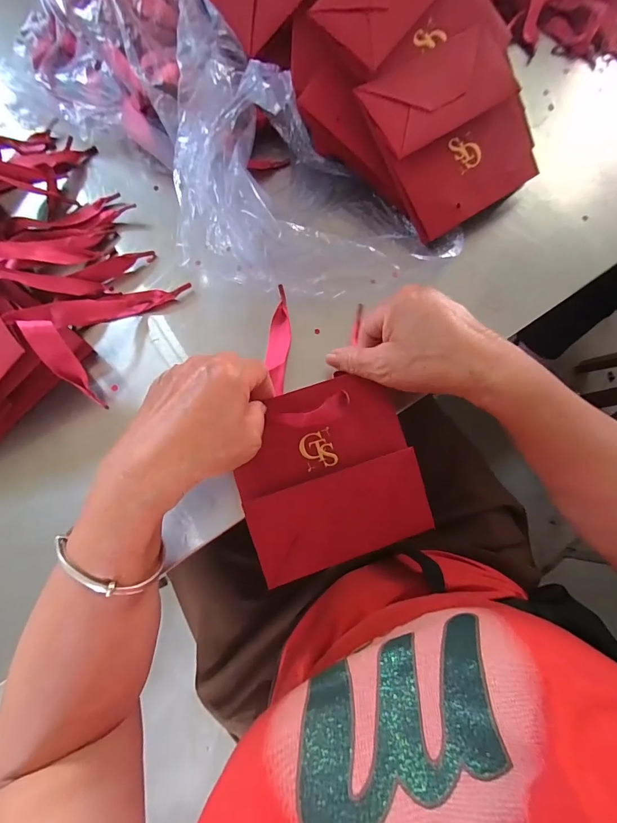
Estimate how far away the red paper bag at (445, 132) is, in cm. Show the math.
Edge pixels: (419, 51), (491, 205)
True size ≈ 15.6 cm
Apparent size = √((491 − 419)² + (205 − 51)²) = 170 px
Focal length ≈ 380 px
Depth = focal length × true size ÷ apparent size = 380 × 15.6 ÷ 170 = 34.9 cm
